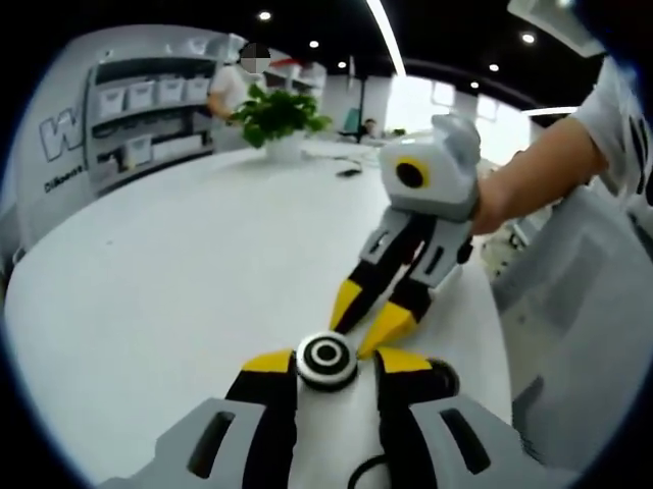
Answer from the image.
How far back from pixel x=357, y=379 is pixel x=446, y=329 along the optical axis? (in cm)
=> Approximately 4.0 cm
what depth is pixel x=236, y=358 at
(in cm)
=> Approximately 13.8 cm
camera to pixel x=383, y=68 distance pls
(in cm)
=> Approximately 371.8 cm
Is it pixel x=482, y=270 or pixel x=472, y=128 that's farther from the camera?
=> Pixel x=482, y=270
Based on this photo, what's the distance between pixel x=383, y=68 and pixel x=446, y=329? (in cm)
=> Approximately 576.1 cm
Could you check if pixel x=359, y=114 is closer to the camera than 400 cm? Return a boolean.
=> True
